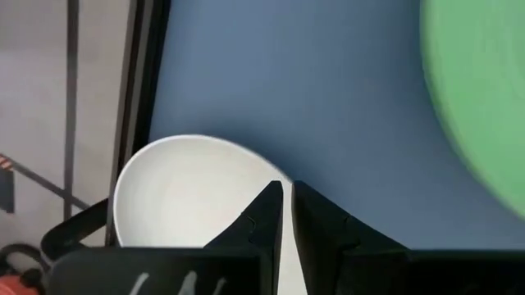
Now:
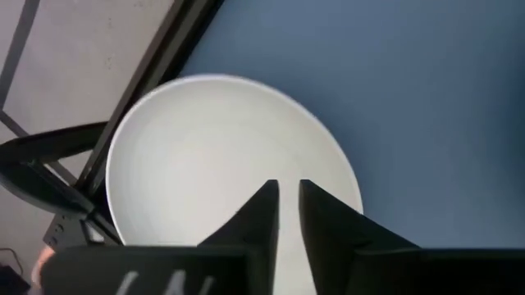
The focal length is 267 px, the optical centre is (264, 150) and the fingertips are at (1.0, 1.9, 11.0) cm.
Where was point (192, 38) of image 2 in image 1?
[145, 110]
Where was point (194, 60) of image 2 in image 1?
[154, 127]
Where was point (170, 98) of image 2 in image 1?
[152, 157]
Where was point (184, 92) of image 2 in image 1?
[161, 150]
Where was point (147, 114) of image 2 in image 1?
[137, 171]
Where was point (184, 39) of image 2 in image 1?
[137, 113]
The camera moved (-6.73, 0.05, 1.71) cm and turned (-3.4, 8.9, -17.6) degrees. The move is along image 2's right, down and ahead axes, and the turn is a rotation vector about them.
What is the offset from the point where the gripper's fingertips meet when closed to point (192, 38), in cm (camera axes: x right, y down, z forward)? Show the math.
Match in image 1: (145, 110)
Lens distortion: small
With the camera's turn undone = (145, 110) rotated by (3.4, -8.9, 17.6) degrees = (112, 45)
Parallax in x = 112 − 192 = -80 px
Pixels from centre = 112 − 264 = -152 px
Depth = (focal length × move right − pixels from centre × move ahead) / parallax = (267 × (-6.73) − (-152) × 1.71) / (-80) = (-1796.91 − (-259.92)) / (-80) = -1536.99 / (-80) = 19.2 cm
Right of the camera = (x − centre x) × depth / focal length = (192 − 264) × 19.2 / 267 = -5.2 cm
Down from the camera = (y − centre y) × depth / focal length = (38 − 150) × 19.2 / 267 = -8.1 cm
From the fingertips = (right, down, depth) − fingertips = (-5.2, -8.1, 19.2) − (1.0, 1.9, 11.0) = (-6.2, -10.0, 8.2) cm
Would the fingertips close on that exact spot? no
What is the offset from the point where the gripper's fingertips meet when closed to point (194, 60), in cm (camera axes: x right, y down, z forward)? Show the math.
Match in image 1: (154, 127)
Lens distortion: small
With the camera's turn undone = (154, 127) rotated by (3.4, -8.9, 17.6) degrees = (117, 67)
Parallax in x = 117 − 194 = -77 px
Pixels from centre = 117 − 264 = -147 px
Depth = (focal length × move right − pixels from centre × move ahead) / parallax = (267 × (-6.73) − (-147) × 1.71) / (-77) = (-1796.91 − (-251.37)) / (-77) = -1545.54 / (-77) = 20.1 cm
Right of the camera = (x − centre x) × depth / focal length = (194 − 264) × 20.1 / 267 = -5.3 cm
Down from the camera = (y − centre y) × depth / focal length = (60 − 150) × 20.1 / 267 = -6.8 cm
From the fingertips = (right, down, depth) − fingertips = (-5.3, -6.8, 20.1) − (1.0, 1.9, 11.0) = (-6.3, -8.7, 9.1) cm
Would the fingertips close on that exact spot? no
